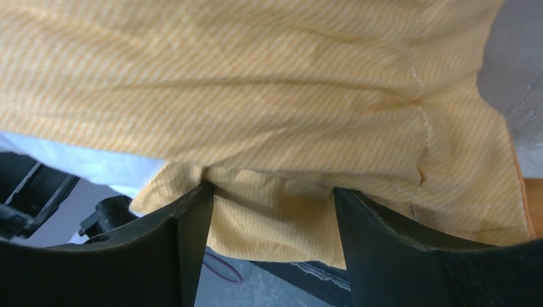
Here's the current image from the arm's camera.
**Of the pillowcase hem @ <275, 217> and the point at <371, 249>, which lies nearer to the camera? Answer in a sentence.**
Between the pillowcase hem @ <275, 217> and the point at <371, 249>, the lens is nearest to the point at <371, 249>.

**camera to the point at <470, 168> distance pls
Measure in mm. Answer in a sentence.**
The estimated depth of the point at <470, 168> from the camera is 122 mm.

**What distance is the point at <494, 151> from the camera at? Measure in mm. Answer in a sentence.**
The camera is separated from the point at <494, 151> by 123 mm.

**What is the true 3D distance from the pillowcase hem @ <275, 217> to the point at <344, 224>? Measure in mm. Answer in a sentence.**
Measured in 3D, the distance from the pillowcase hem @ <275, 217> to the point at <344, 224> is 34 mm.

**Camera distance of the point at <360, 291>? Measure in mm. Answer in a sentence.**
Looking through the camera, the point at <360, 291> is about 105 mm away.

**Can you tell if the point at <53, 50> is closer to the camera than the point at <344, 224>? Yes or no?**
Yes.

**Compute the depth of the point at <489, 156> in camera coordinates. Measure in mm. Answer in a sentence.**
The point at <489, 156> appears at a camera distance of 123 mm.

